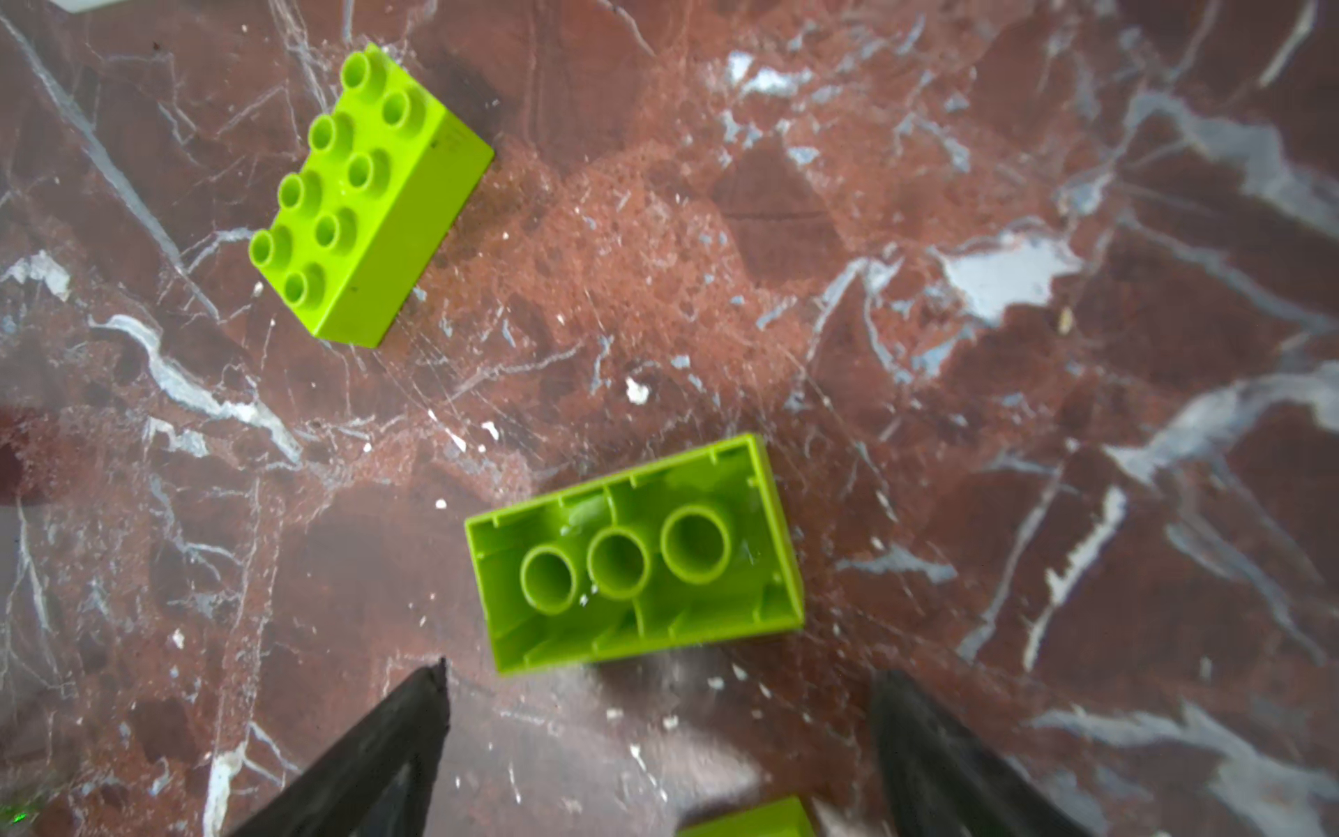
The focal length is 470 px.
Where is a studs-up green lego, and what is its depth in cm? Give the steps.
Position in the image: (383, 184)
Endpoints: (294, 312), (429, 93)
Apparent span = √((429 − 294)² + (312 − 93)²) = 257 px
Real span ≈ 6.0 cm
Depth = focal length × real span ÷ apparent span = 470 × 6.0 ÷ 257 = 11.0 cm
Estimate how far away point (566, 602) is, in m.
0.10
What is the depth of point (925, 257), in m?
0.10
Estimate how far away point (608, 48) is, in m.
0.12
